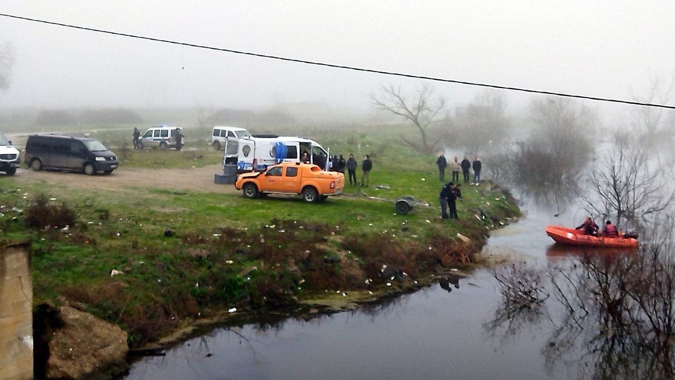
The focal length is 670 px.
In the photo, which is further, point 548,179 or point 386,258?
point 548,179

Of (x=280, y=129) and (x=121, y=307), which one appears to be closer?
(x=121, y=307)

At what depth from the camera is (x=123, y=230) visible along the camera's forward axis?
18.2 m

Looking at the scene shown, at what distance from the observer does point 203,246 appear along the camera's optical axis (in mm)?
17723

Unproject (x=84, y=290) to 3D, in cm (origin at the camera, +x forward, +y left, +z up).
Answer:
(1428, 541, -214)

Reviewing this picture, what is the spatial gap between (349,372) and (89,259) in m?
6.91

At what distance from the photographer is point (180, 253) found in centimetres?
1709

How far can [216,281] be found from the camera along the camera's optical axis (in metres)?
16.8

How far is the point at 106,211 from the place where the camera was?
19.5 meters

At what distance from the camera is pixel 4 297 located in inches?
452

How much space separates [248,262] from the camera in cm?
1778

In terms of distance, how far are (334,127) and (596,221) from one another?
42786 millimetres

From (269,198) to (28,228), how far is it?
9814 millimetres

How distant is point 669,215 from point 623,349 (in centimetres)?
1394

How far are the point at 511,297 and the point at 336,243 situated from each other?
525 centimetres

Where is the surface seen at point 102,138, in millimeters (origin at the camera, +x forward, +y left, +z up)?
(44836, 15810, 3454)

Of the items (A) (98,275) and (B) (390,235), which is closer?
(A) (98,275)

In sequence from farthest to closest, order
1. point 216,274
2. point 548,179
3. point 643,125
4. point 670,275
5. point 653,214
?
point 643,125 → point 548,179 → point 653,214 → point 216,274 → point 670,275

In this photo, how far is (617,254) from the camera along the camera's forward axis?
15.8 meters

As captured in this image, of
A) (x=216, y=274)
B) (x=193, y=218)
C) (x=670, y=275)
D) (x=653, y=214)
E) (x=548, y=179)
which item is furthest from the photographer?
(x=548, y=179)

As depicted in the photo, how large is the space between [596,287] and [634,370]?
245 centimetres

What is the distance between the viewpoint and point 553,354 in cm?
1475

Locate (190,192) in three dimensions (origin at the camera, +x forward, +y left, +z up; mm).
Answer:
(24695, 5424, -98)
